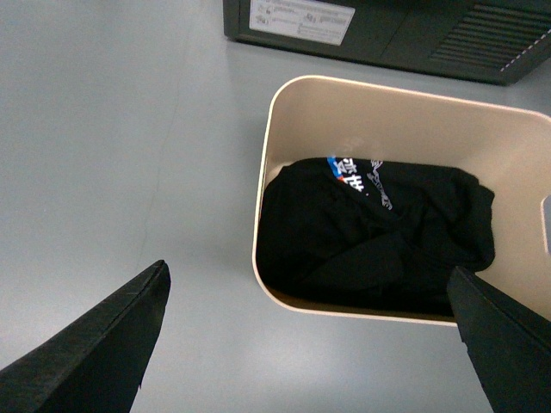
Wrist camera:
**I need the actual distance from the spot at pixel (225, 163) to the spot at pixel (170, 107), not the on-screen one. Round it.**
Just about 14cm.

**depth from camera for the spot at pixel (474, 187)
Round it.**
Somewhere near 50cm.

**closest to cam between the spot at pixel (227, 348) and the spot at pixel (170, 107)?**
The spot at pixel (227, 348), I think.

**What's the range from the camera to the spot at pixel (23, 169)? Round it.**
54cm or so.

